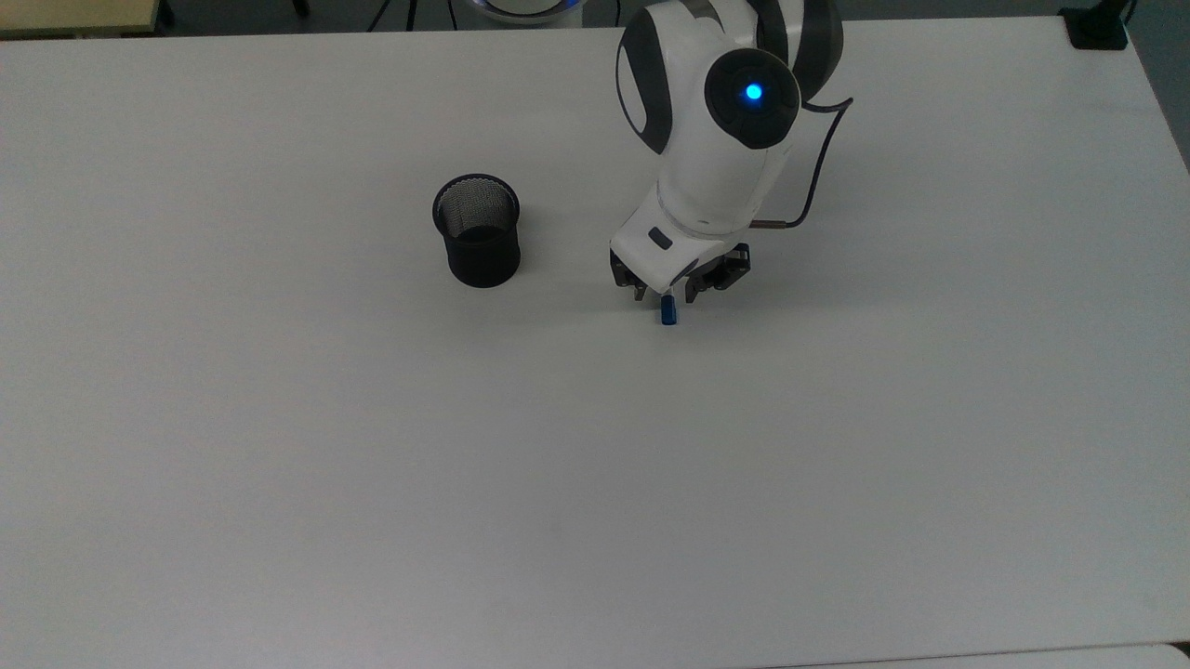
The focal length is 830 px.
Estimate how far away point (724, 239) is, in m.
0.685
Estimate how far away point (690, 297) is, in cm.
88.6
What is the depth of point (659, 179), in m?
0.684
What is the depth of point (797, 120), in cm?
58.0
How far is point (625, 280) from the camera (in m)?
0.838
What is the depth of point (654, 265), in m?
0.685
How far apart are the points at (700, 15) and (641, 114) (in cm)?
8.5
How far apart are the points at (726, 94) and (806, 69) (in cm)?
12.0
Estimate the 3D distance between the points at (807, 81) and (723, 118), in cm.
13.5
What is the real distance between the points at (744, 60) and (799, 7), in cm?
10.4
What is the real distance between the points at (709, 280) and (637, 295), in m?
0.080
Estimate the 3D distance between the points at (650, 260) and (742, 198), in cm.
10.1
